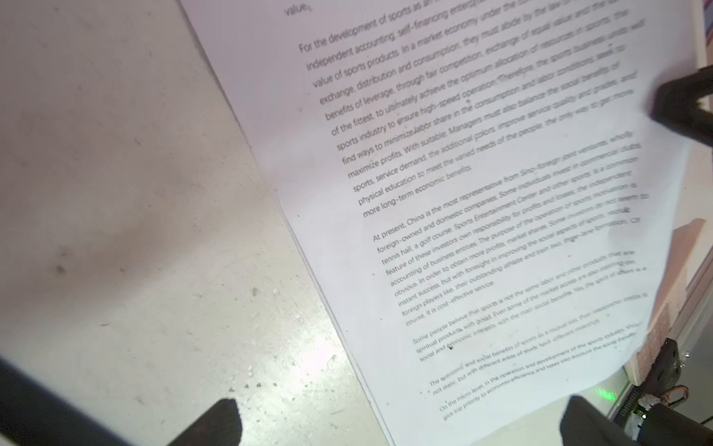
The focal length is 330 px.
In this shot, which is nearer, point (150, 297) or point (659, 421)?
point (150, 297)

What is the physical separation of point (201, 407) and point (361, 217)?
0.347 ft

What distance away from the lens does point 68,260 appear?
0.410 ft

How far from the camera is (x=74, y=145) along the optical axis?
0.121 meters

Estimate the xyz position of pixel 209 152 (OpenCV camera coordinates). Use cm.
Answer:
(-5.6, -2.6, 13.6)

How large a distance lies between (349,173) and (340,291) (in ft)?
0.182

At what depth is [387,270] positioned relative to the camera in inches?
6.83

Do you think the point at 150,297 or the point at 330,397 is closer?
the point at 150,297

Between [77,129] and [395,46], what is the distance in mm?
125

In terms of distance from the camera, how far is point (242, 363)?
15.2cm

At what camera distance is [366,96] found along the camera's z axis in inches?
6.11

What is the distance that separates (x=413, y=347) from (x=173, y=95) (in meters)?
0.162

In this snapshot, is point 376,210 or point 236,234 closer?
point 236,234

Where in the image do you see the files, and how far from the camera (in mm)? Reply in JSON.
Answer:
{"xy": [481, 151], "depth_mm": 171}

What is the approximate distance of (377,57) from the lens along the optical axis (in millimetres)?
154

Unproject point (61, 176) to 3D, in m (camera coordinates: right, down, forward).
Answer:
(-0.096, -0.014, 0.121)

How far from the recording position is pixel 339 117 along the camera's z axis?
0.153m

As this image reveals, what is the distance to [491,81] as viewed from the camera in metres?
0.161
